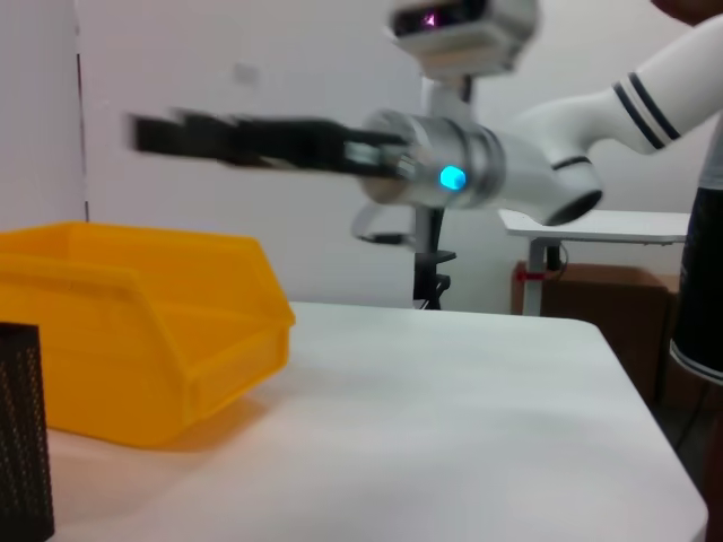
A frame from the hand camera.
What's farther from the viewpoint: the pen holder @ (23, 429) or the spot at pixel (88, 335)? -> the spot at pixel (88, 335)
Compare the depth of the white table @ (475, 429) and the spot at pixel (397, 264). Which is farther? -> the spot at pixel (397, 264)
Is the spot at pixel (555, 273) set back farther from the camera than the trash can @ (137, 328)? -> yes
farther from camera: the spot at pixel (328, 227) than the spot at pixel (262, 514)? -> yes
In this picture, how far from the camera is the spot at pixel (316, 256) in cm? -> roughly 83.8 centimetres
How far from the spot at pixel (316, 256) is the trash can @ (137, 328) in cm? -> roughly 43.9 centimetres
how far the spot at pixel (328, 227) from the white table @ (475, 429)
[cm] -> roughly 40.2 centimetres
